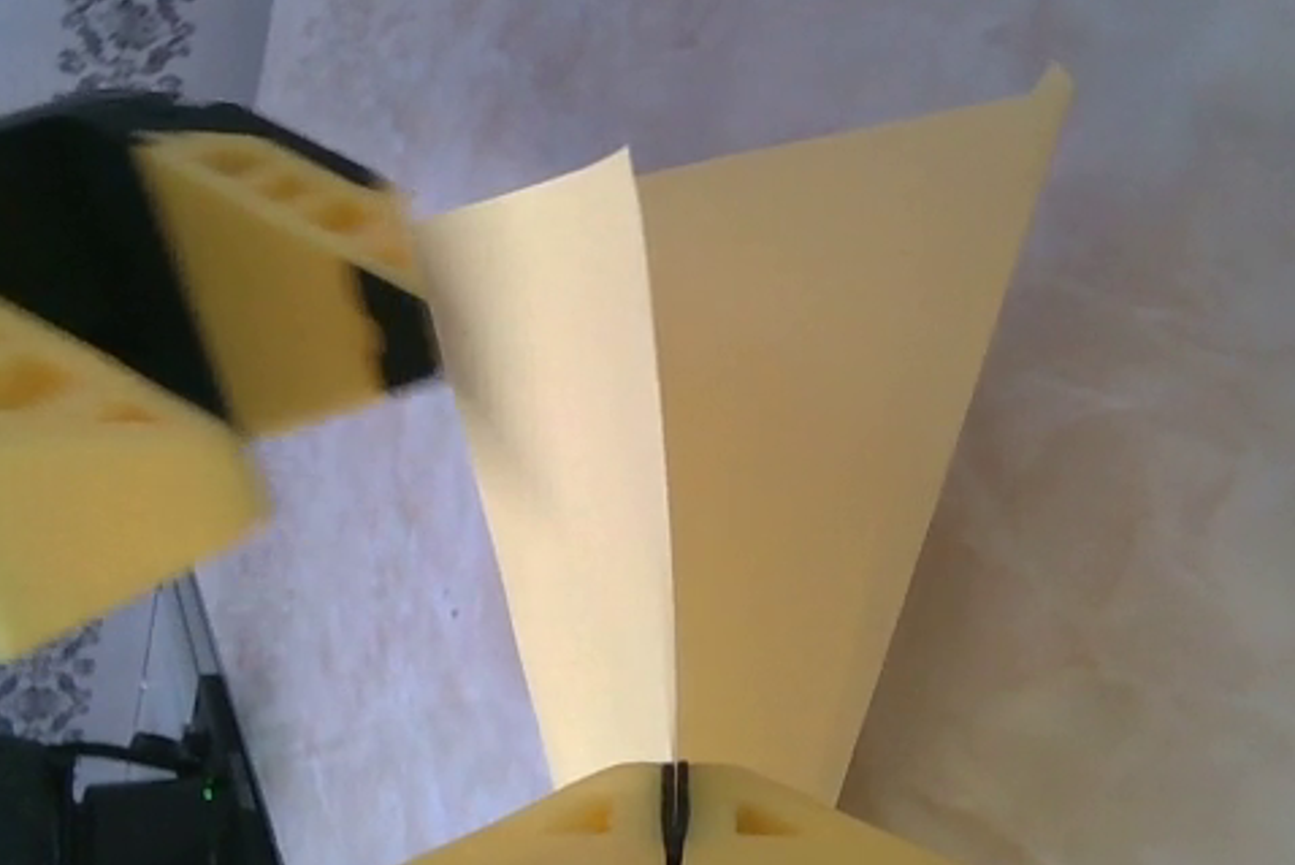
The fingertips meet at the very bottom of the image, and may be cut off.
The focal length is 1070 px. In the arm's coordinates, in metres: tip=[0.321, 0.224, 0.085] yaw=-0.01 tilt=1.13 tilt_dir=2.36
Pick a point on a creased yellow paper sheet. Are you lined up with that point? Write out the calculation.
Creased yellow paper sheet: pixel (716, 361)
Spot straight below the gripper: (1167, 777)
Gap right in the picture: about -0.009 m
Gap up in the picture: about 0.046 m
Picture right, in the arm's axes = (cos(yaw), sin(yaw)) = (cos(-0.01), sin(-0.01)) = (1.000, -0.010)
Picture up, in the arm's axes = (-sin(yaw), cos(yaw)) = (0.010, 1.000)
Move = gap right * picture right + gap up * picture up = -0.009 * (1.000, -0.010) + 0.046 * (0.010, 1.000) = (-0.009, 0.046) m
Target = tip + move = (0.321, 0.224) + (-0.009, 0.046) = (0.312, 0.270) m
Distance to move = sqrt((-0.009)^2 + 0.046^2) = 0.047 m
Lined up (within 0.02 m)? 0.047 >= 0.02, so no
